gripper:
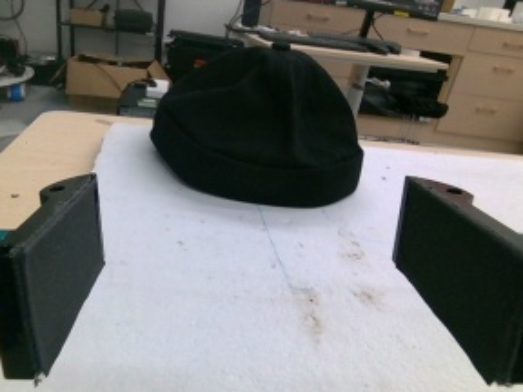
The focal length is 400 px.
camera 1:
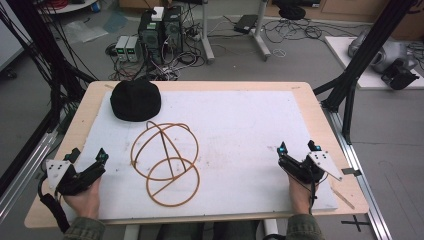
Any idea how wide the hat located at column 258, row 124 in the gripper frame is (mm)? I'd say 128 mm.
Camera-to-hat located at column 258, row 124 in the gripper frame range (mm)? The depth is 309 mm.
